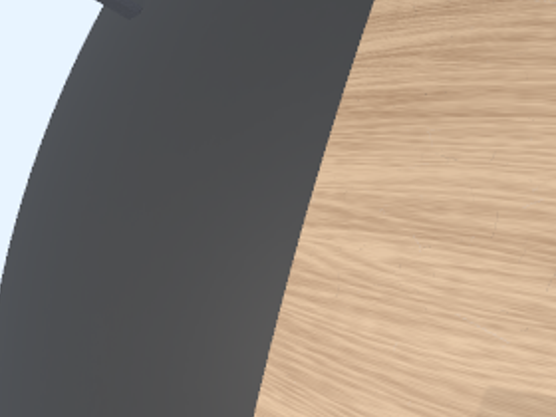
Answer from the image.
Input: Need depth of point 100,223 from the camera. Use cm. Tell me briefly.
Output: It's 218 centimetres away.
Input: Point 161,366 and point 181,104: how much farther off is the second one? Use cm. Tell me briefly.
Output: It's 48 centimetres deeper.
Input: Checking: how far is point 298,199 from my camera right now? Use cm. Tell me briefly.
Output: It's about 121 centimetres away.
